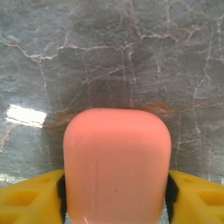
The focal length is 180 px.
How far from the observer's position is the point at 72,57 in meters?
0.08

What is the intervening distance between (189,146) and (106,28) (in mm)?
68

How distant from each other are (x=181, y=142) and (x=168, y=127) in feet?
0.04

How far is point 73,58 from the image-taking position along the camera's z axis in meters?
0.08

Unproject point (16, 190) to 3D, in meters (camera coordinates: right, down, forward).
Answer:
(-0.038, 0.031, 0.072)

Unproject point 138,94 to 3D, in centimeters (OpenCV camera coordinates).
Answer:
(1.2, -0.8, 8.2)

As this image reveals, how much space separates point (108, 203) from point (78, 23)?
76 mm

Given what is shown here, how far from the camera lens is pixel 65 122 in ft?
0.29

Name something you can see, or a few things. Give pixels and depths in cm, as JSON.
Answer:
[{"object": "coral-pink charging case", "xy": [117, 164], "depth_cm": 7.4}]

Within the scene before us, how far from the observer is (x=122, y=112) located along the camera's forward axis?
0.08m

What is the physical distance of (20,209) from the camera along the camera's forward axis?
2.33 inches

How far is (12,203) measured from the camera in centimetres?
7.1

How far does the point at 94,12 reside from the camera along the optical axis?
2.79 inches

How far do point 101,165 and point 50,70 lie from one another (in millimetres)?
46

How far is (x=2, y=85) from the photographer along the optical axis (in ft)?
0.27
